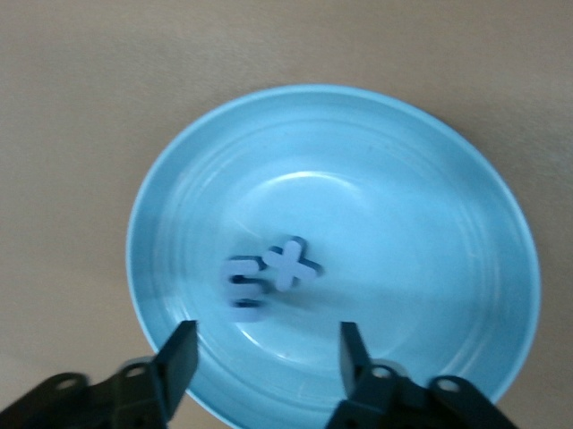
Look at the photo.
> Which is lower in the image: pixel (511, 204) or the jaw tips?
The jaw tips.
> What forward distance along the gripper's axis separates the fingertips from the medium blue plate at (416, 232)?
0.9 cm.
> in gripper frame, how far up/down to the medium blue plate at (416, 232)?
Up by 5.5 cm.
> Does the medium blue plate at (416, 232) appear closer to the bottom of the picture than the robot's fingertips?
No.
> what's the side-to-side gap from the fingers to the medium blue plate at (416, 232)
Right by 7.2 cm.
